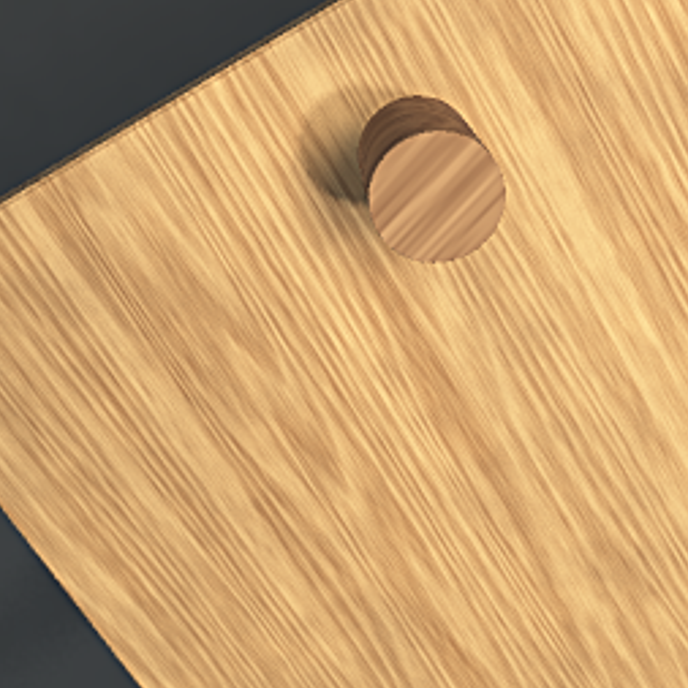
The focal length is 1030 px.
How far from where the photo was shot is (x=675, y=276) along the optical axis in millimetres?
407

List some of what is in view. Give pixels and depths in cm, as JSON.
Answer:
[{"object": "cylinder", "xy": [428, 180], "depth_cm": 32.3}]

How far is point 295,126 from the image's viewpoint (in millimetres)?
376

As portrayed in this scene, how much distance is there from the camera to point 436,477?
0.439m

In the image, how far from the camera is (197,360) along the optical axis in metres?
0.413

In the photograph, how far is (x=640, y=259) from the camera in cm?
40.3

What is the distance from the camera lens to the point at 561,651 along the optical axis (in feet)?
1.565

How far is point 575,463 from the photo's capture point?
1.440ft
